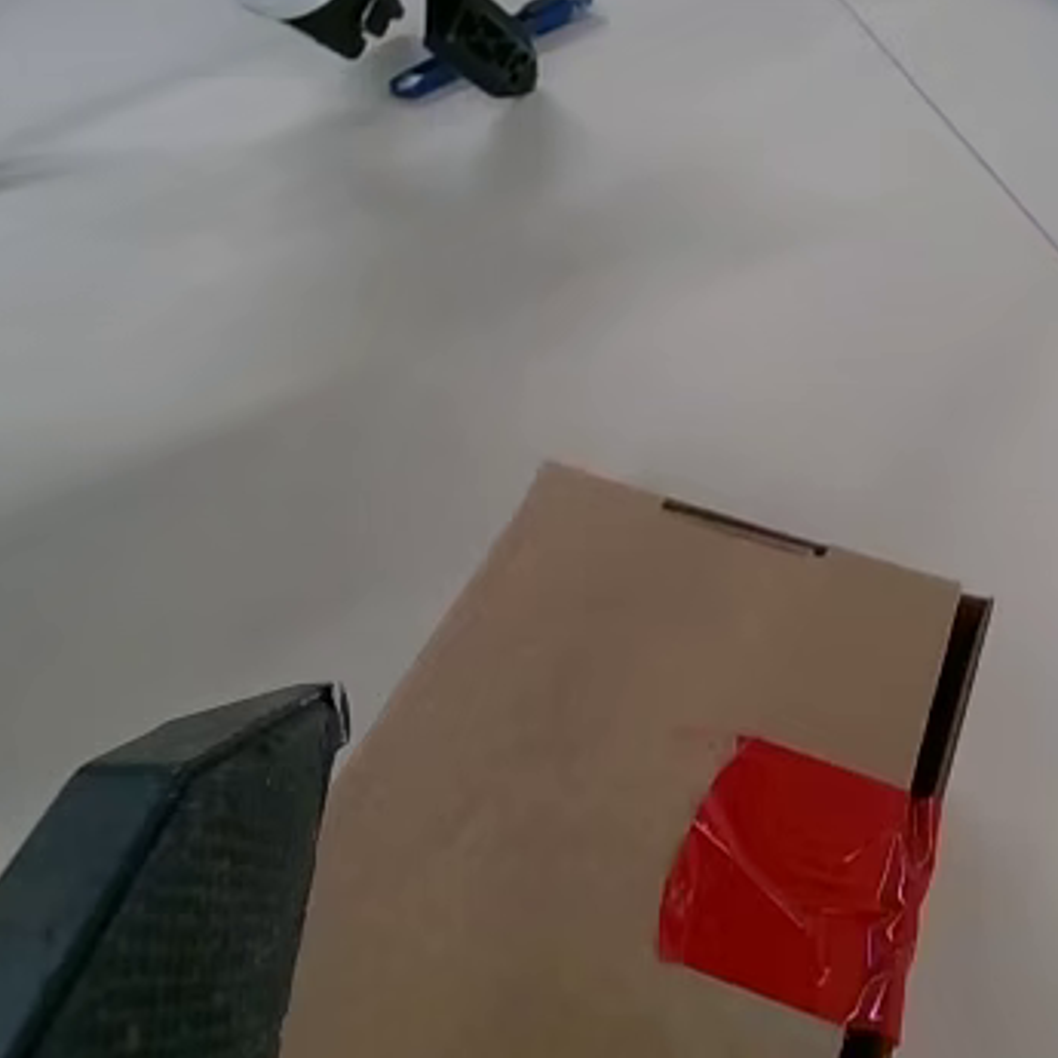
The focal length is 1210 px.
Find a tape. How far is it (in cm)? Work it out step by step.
Pixel: (801, 872)
Endpoints: (685, 842), (916, 923)
Apparent span = √((916 - 685)² + (923 - 842)²) = 245 px
Physical span ≈ 3.7 cm
Depth = focal length · physical span / apparent span = 1210 · 3.7 / 245 = 18.3 cm
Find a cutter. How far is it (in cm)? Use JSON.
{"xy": [559, 10], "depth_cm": 51.0}
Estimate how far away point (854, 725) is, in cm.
20.8
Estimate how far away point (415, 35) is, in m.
0.501
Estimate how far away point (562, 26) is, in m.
0.520
